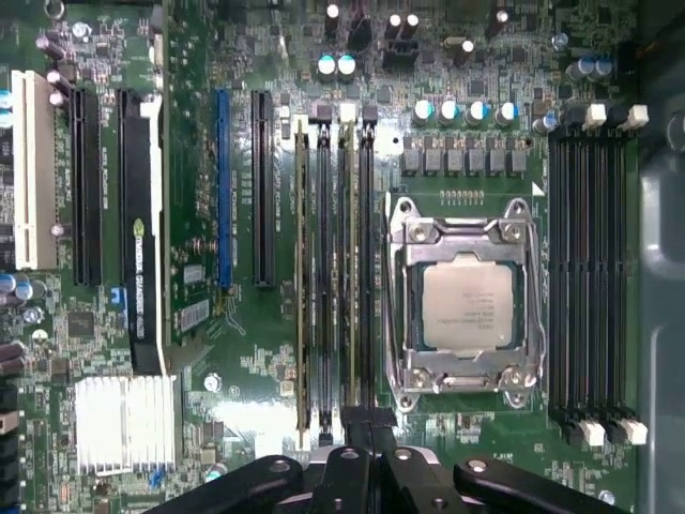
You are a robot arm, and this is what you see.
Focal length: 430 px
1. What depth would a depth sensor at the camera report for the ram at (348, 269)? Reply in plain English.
The depth is 20.3 centimeters.
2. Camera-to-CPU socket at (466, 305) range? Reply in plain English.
20.0 centimeters.
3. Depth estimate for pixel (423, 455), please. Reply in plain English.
11.2 centimeters, roughly.
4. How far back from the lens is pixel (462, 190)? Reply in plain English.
I'd say 20.6 centimeters.
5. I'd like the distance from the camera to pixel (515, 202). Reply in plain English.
About 20.7 centimeters.
